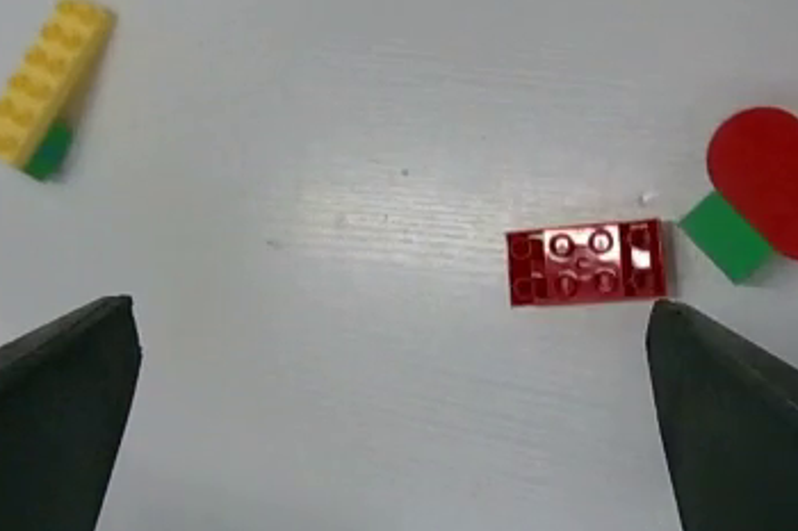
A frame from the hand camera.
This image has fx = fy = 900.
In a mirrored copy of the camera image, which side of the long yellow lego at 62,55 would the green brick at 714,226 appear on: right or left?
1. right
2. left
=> 2
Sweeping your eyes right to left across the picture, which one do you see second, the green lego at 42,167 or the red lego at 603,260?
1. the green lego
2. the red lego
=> 1
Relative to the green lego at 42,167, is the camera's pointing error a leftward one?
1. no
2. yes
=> 1
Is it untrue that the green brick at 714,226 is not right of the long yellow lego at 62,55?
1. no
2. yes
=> 2
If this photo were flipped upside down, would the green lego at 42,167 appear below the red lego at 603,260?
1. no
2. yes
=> 2
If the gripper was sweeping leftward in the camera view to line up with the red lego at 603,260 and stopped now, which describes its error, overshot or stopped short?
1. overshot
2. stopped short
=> 1
